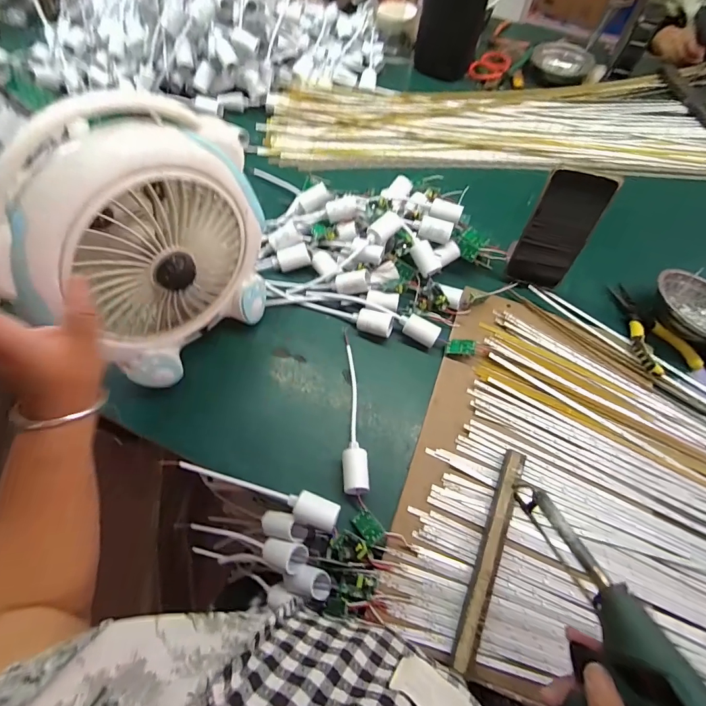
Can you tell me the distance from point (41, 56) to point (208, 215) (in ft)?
2.292

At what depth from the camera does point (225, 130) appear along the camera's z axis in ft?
1.273

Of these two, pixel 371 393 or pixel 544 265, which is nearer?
pixel 371 393

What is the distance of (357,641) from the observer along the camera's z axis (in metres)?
0.293

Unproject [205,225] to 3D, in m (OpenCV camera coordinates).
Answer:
(-0.149, -0.128, 0.406)

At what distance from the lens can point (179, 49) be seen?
0.710 meters

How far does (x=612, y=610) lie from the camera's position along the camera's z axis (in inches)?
11.58

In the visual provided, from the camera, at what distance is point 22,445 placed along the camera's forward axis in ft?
0.978

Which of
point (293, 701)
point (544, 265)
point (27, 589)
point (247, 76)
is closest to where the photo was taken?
point (293, 701)

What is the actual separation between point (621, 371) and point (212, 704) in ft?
1.754

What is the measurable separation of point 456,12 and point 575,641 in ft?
3.184

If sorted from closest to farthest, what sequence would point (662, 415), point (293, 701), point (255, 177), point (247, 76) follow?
1. point (293, 701)
2. point (662, 415)
3. point (255, 177)
4. point (247, 76)

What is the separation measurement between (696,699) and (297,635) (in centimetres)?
24.9

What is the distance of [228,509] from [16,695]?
0.329 metres

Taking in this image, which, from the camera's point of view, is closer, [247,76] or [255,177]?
[255,177]

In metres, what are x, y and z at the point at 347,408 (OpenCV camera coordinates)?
(-0.007, 0.066, 0.475)

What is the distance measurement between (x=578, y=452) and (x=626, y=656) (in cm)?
21.5

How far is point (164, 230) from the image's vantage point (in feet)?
1.224

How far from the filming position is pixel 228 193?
407 millimetres

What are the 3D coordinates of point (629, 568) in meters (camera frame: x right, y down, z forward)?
(0.274, 0.213, 0.400)

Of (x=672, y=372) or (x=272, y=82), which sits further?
(x=272, y=82)

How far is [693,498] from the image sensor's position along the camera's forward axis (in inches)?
16.98

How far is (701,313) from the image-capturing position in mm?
548
